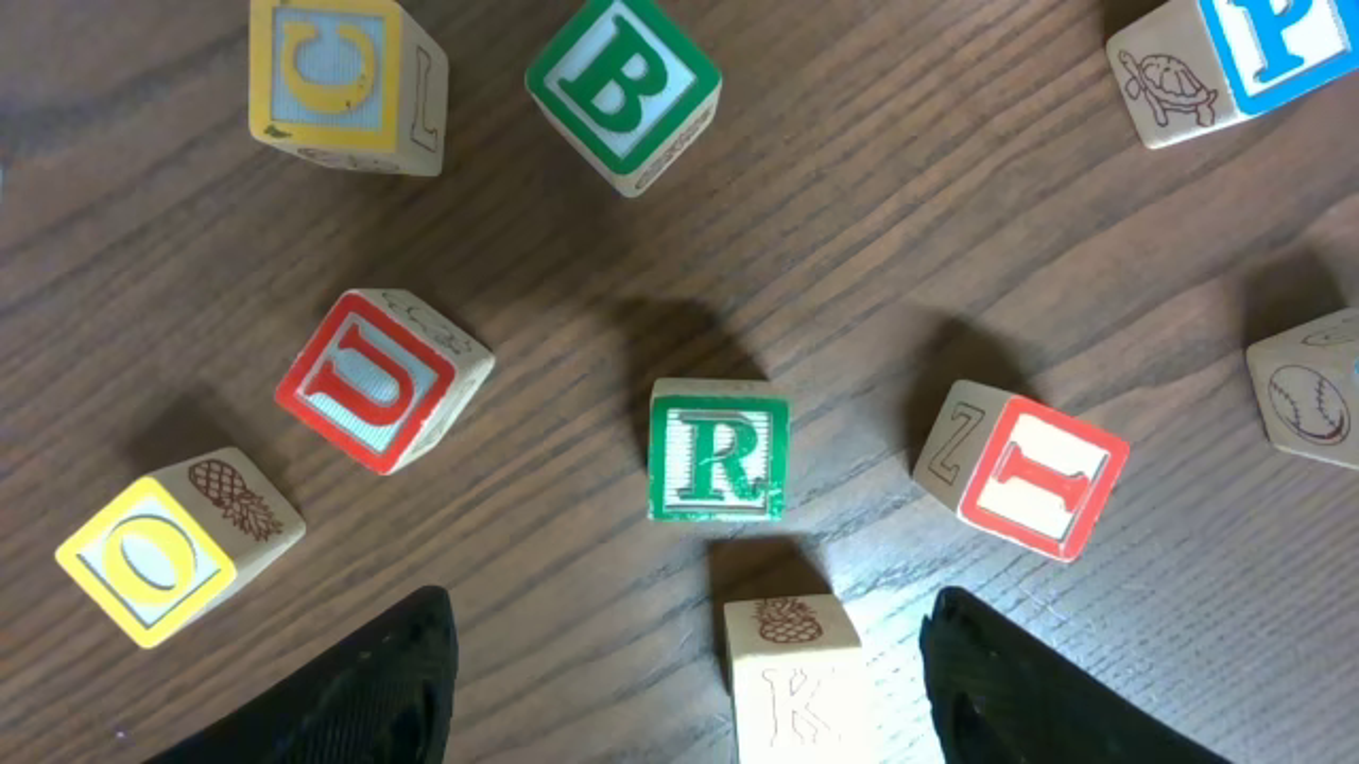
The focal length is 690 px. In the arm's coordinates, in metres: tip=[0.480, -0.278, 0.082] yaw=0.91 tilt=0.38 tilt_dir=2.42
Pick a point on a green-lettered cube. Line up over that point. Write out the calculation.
Green-lettered cube: pixel (718, 421)
Going straight down, the gripper lands at: (673, 518)
Error right in the image ≈ 0.010 m
Error up in the image ≈ 0.022 m
Image right, in the arm's axes = (cos(yaw), sin(yaw)) = (cos(0.91), sin(0.91)) = (0.614, 0.790)
Image up, in the arm's axes = (-sin(yaw), cos(yaw)) = (-0.790, 0.614)
Move = error right × image right + error up × image up = 0.010 × (0.614, 0.790) + 0.022 × (-0.790, 0.614) = (-0.011, 0.021) m
Target = tip + move = (0.480, -0.278) + (-0.011, 0.021) = (0.469, -0.257) m
Distance to move = √((-0.011)² + 0.021²) = 0.024 m
Lined up before the move (within 0.02 m)? 0.024 ≥ 0.02, so no
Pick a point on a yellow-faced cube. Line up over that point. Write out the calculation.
Yellow-faced cube: pixel (347, 60)
Going straight down, the gripper lands at: (673, 518)
Error right in the image ≈ -0.065 m
Error up in the image ≈ 0.094 m
Image right, in the arm's axes = (cos(yaw), sin(yaw)) = (cos(0.91), sin(0.91)) = (0.614, 0.790)
Image up, in the arm's axes = (-sin(yaw), cos(yaw)) = (-0.790, 0.614)
Move = error right × image right + error up × image up = -0.065 × (0.614, 0.790) + 0.094 × (-0.790, 0.614) = (-0.114, 0.006) m
Target = tip + move = (0.480, -0.278) + (-0.114, 0.006) = (0.366, -0.272) m
Distance to move = √((-0.114)² + 0.006²) = 0.114 m
Lined up before the move (within 0.02 m)? 0.114 ≥ 0.02, so no
